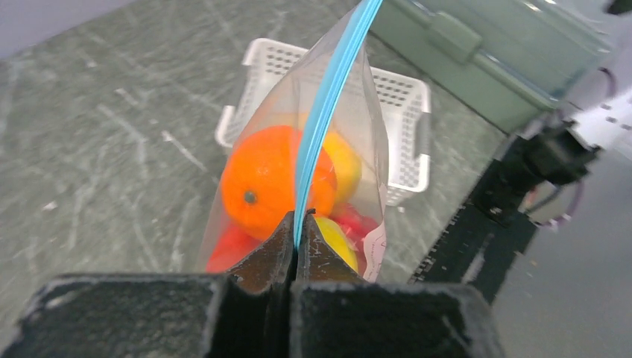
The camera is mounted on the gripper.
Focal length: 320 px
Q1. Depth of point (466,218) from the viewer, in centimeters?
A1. 53.2 centimeters

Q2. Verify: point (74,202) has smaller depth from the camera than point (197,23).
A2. yep

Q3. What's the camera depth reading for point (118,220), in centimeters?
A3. 43.6 centimeters

